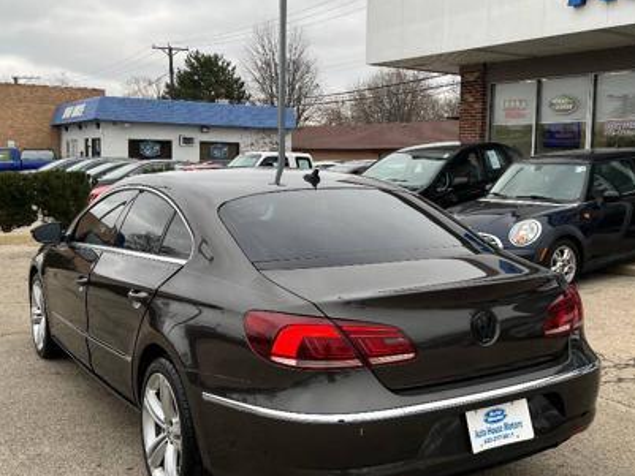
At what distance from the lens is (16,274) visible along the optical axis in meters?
9.82

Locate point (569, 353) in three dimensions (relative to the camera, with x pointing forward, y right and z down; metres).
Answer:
(3.22, 1.09, 0.50)

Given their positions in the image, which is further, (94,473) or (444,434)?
(94,473)

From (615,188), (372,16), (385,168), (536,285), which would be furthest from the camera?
(372,16)

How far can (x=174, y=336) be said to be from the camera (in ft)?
10.6

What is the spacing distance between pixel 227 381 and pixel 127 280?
1.16 m

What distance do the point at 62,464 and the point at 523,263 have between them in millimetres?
2503

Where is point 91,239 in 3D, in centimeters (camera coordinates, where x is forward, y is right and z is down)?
(468, -138, 1)

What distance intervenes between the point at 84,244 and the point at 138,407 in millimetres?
1422

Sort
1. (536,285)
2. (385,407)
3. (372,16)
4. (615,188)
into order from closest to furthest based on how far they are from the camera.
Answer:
(385,407)
(536,285)
(615,188)
(372,16)

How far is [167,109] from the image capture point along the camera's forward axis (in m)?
37.2

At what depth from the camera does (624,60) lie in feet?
42.7

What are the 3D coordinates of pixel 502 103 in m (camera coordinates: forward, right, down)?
(15.41, 3.84, -2.79)

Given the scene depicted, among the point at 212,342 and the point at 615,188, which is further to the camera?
the point at 615,188

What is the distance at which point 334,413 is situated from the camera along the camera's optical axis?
8.65 ft

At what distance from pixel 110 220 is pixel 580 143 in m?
11.5

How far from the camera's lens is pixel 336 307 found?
9.16 ft

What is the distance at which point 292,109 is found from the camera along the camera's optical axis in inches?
1483

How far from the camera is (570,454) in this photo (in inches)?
153

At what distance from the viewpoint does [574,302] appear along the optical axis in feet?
10.9

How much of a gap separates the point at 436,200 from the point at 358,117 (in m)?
57.6

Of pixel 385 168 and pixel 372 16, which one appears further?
pixel 372 16

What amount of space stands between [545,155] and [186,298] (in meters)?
7.41
